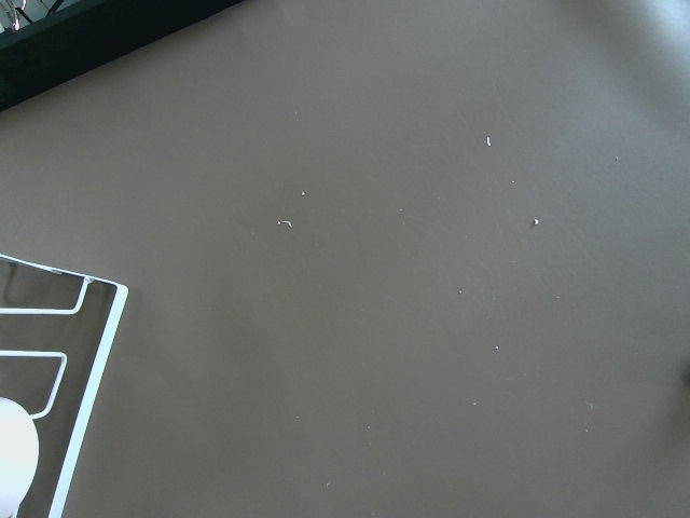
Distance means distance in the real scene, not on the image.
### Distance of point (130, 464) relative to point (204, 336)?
9.9 cm

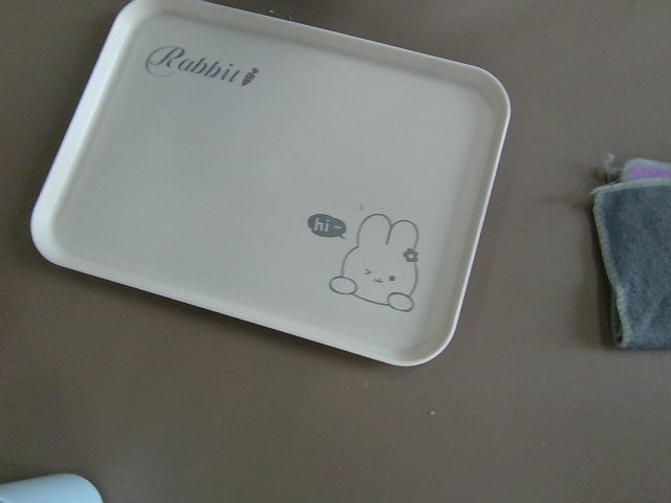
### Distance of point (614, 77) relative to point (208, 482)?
41.0 cm

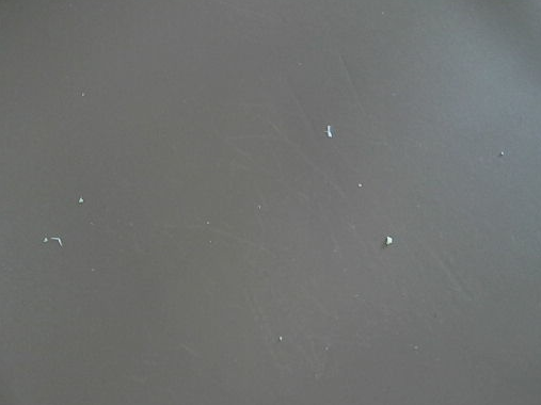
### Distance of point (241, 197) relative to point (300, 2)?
12.9 cm

